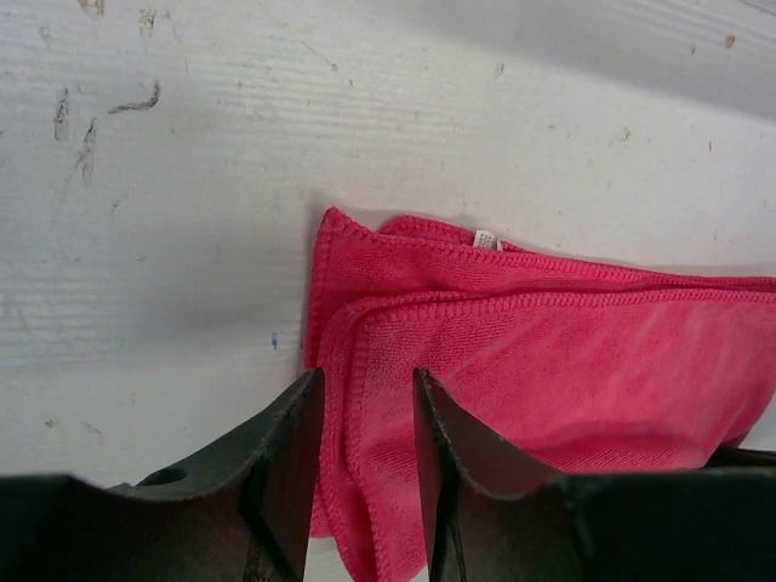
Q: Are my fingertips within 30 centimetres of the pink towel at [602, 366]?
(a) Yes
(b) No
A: (a) Yes
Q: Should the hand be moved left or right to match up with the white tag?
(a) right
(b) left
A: (a) right
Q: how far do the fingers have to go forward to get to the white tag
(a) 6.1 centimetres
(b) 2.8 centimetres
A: (a) 6.1 centimetres
